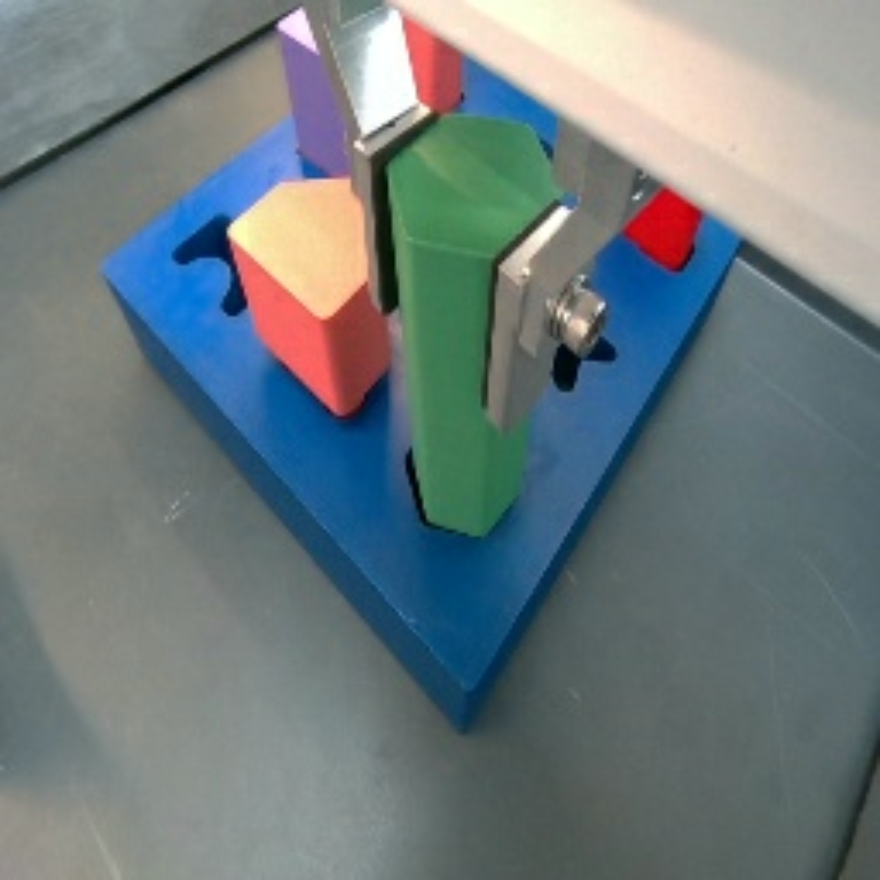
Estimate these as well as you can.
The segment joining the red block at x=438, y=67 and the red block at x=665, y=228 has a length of 12.4 cm.
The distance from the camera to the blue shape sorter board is 18.4 cm.
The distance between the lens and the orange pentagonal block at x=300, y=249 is 18.5 cm.
